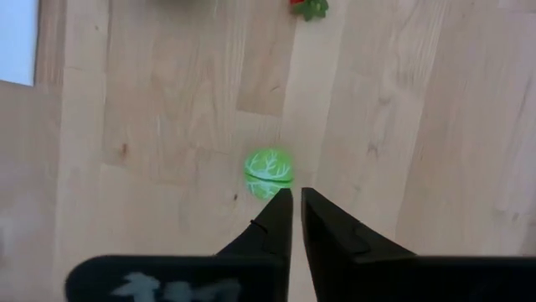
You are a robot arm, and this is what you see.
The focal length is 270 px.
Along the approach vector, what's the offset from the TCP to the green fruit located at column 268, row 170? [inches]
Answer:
5.3 in
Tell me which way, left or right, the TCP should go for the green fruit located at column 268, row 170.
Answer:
Left
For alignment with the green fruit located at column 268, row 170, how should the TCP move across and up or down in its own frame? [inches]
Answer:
0.5 in to the left, 1.9 in down
